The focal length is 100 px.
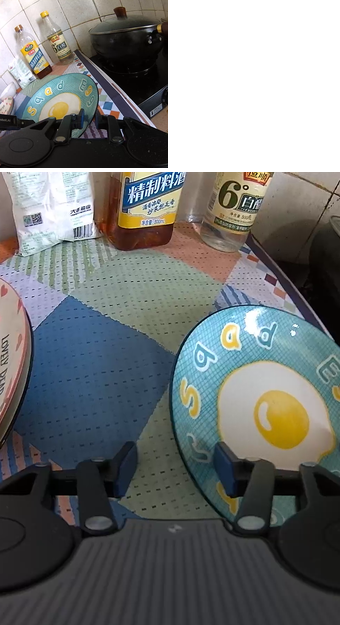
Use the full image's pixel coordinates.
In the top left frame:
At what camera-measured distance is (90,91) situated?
7.48 inches

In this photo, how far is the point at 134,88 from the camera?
0.23 meters

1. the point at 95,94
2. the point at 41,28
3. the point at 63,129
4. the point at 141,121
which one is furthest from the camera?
the point at 41,28

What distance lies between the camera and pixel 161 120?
0.21 metres

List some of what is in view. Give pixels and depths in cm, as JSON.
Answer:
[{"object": "black gas stove", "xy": [154, 88], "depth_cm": 20.5}, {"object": "lidded black wok", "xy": [126, 37], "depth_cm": 18.9}]

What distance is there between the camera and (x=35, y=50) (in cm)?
33.9

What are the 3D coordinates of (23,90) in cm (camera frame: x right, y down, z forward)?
(-30.2, 2.6, 40.9)

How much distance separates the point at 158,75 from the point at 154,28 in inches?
5.73

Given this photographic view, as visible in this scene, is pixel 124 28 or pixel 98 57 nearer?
pixel 124 28

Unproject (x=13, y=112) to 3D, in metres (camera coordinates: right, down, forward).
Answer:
(-0.250, 0.096, 0.260)

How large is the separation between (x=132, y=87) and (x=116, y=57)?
0.308ft

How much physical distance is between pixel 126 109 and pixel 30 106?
0.23m

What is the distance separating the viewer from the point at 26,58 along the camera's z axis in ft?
1.10

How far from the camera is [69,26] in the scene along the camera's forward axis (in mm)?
386

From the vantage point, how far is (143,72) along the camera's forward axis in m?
0.26

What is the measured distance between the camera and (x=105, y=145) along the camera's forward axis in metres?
0.05

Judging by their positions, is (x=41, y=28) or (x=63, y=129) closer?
(x=63, y=129)

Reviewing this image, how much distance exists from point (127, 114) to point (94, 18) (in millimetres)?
442
